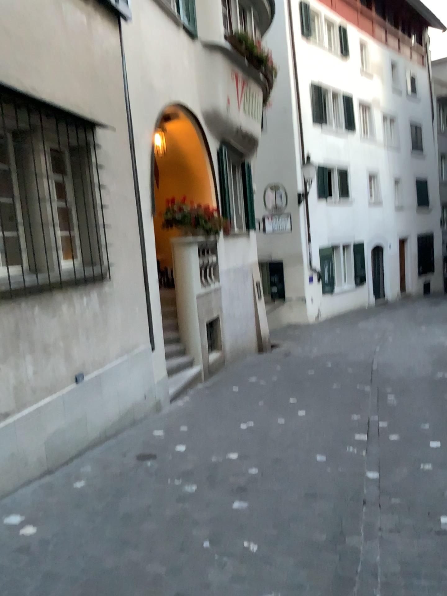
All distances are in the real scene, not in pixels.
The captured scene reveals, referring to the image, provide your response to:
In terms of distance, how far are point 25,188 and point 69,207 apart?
2.35 feet

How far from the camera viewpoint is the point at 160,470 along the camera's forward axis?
3977 millimetres

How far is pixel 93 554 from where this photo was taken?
2.67 metres

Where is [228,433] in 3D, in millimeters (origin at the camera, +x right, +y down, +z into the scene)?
(56, 1397, 4898)

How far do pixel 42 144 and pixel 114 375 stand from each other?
228 centimetres

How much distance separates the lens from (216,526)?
3002 mm

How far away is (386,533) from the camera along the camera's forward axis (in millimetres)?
2871

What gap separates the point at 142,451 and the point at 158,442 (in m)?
0.27

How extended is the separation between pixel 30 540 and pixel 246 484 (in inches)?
60.2

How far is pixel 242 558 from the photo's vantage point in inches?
103

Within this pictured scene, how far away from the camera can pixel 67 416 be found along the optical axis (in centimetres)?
416

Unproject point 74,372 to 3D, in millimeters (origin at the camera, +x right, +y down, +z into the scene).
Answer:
(-1288, 705, 4320)

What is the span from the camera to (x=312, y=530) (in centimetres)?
293

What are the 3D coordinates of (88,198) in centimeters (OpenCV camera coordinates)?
(-128, -90, 475)

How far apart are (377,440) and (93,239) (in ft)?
10.7

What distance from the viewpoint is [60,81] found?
4.35m

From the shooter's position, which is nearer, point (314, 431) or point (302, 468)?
point (302, 468)

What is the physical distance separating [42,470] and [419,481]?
283 centimetres

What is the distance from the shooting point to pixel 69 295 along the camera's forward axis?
4312 millimetres
